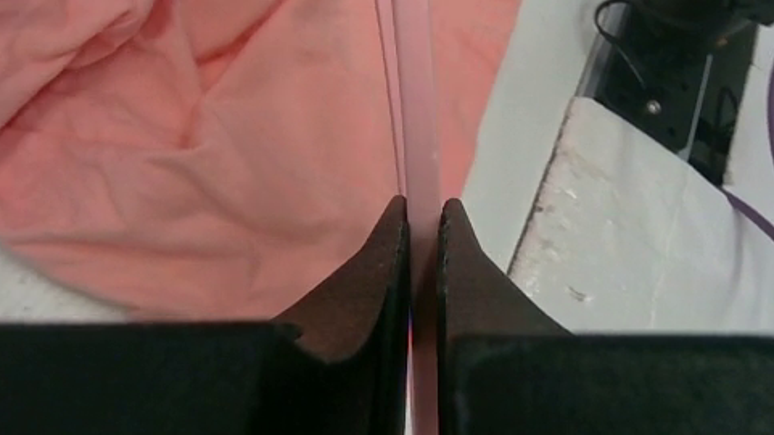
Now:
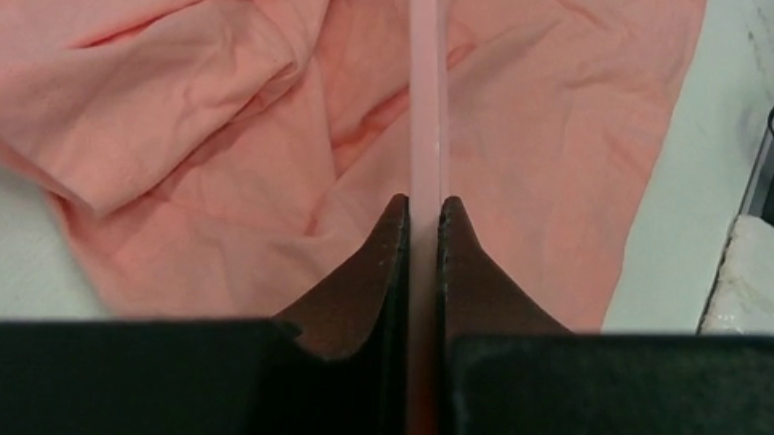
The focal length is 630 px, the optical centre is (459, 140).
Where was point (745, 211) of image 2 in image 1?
[581, 94]
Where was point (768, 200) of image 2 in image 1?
[599, 83]
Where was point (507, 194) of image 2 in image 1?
[369, 95]
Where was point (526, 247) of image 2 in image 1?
[389, 141]
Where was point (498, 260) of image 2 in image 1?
[363, 155]
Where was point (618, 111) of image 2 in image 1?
[469, 11]
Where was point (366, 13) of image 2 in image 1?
out of view
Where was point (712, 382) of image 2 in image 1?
on the gripper
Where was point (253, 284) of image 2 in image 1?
[135, 197]
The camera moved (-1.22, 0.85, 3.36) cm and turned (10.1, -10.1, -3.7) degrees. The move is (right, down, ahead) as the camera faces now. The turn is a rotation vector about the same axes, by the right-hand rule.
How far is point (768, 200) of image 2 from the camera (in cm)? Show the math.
Match in image 1: (599, 83)
Lens distortion: small
With the camera's turn undone = (599, 83) rotated by (-10.1, 10.1, 3.7) degrees = (722, 208)
Shift in x = 722 - 768 = -46 px
Pixels from centre = 722 - 459 = 263 px
Depth = (focal length * move right - pixels from centre * move ahead) / shift = (630 * (-1.22) - 263 * 3.36) / (-46) = (-768.6 - 883.68) / (-46) = -1652.28 / (-46) = 35.9 cm
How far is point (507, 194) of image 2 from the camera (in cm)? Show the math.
Match in image 1: (369, 95)
Lens distortion: small
With the camera's turn undone = (369, 95) rotated by (-10.1, 10.1, 3.7) degrees = (480, 204)
Shift in x = 480 - 507 = -27 px
Pixels from centre = 480 - 459 = 21 px
Depth = (focal length * move right - pixels from centre * move ahead) / shift = (630 * (-1.22) - 21 * 3.36) / (-27) = (-768.6 - 70.56) / (-27) = -839.16 / (-27) = 31.1 cm
